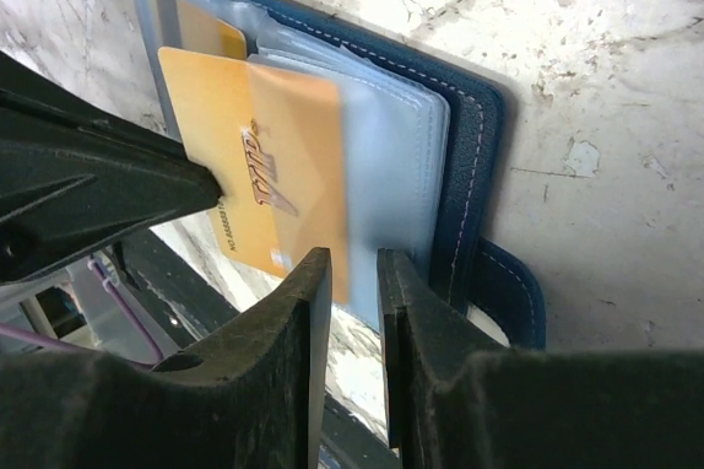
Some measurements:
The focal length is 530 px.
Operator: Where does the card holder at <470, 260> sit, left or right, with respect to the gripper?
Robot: For the card holder at <470, 260>, it's right.
